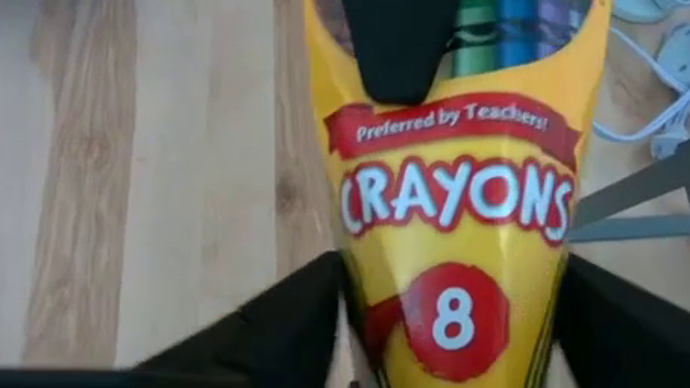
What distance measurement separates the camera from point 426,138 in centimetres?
8.0

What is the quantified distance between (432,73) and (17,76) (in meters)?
0.34

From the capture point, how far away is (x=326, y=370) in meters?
0.09

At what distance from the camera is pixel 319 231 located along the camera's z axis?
320 mm

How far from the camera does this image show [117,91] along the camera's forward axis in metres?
0.34

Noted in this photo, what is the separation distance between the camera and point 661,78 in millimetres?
365

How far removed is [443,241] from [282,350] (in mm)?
29

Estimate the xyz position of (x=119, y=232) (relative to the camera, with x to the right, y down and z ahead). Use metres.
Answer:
(-0.132, 0.023, 0.309)

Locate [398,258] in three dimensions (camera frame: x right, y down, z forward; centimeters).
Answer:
(0.9, 1.1, 8.2)

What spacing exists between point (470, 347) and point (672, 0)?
0.45 m

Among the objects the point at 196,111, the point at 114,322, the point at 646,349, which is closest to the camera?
the point at 646,349

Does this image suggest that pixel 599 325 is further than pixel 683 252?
No

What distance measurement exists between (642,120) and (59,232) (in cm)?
41.7

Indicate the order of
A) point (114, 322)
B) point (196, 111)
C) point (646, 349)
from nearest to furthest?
point (646, 349) → point (114, 322) → point (196, 111)

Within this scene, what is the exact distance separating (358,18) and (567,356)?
2.92 inches

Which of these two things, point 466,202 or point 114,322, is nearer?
point 466,202

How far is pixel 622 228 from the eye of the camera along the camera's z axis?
0.34 metres

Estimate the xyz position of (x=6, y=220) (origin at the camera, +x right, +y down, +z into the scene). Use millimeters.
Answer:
(-193, 15, 305)

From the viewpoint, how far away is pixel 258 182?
32.6 centimetres

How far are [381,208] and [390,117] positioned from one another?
15mm

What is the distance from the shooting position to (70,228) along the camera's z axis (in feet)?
1.01

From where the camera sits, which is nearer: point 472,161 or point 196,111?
point 472,161

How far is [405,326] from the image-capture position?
81 mm
